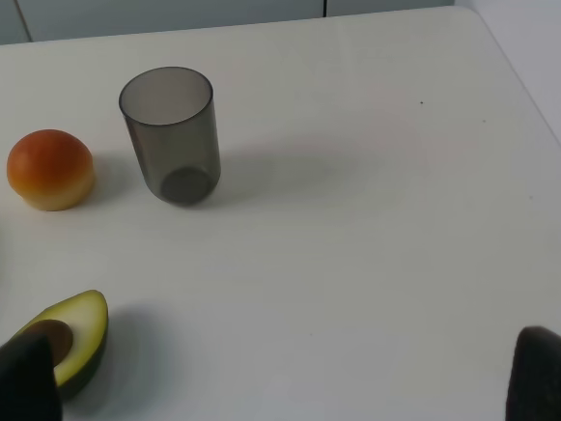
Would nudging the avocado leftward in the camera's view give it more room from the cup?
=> yes
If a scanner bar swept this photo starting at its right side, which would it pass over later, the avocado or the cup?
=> the avocado
